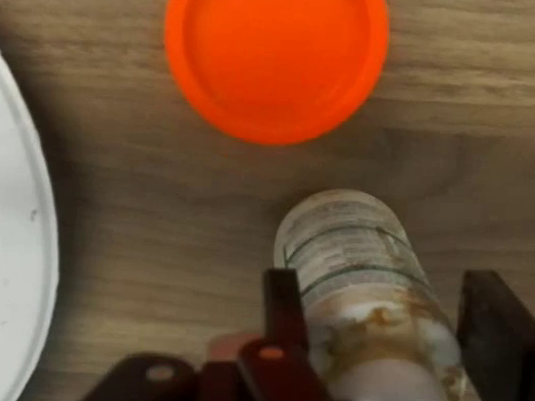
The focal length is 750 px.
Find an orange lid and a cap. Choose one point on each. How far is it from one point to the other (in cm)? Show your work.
Orange lid: pixel (278, 13), depth ≈ 17.0 cm
Cap: pixel (391, 388), depth ≈ 14.3 cm
Difference across the image ≈ 8.2 cm
Depth difference = 17.0 − 14.3 = 2.7 cm
Total distance = √(difference across the image² + depth difference²) = √(8.2² + 2.7²) = 8.6 cm
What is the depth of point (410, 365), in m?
0.149
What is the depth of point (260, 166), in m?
0.238
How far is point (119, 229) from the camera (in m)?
0.244
